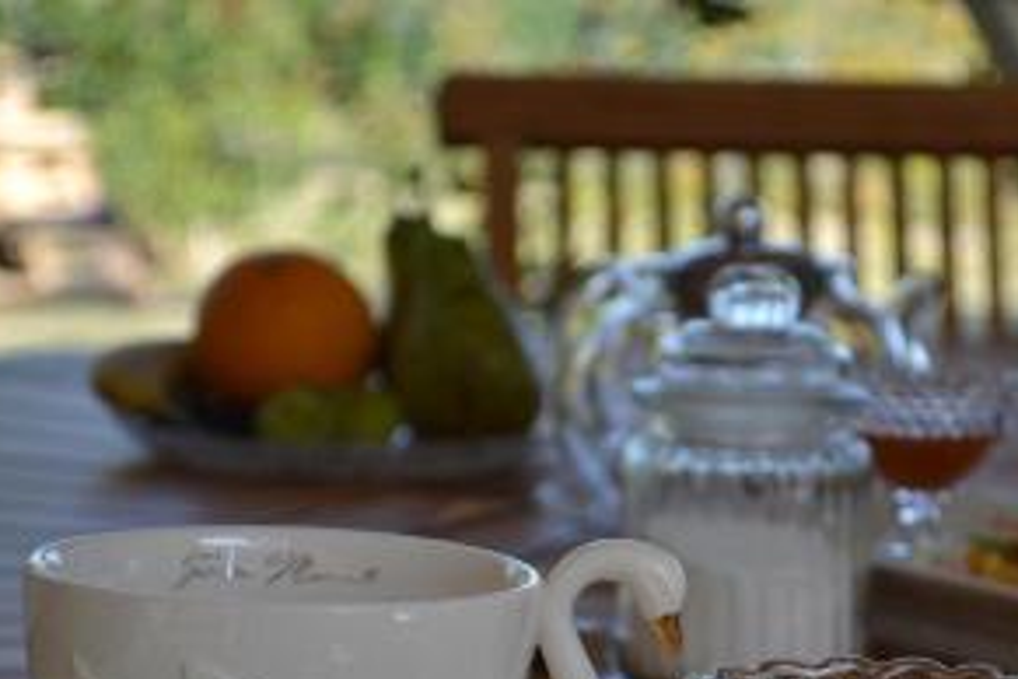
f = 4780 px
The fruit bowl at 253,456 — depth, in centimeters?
202.1
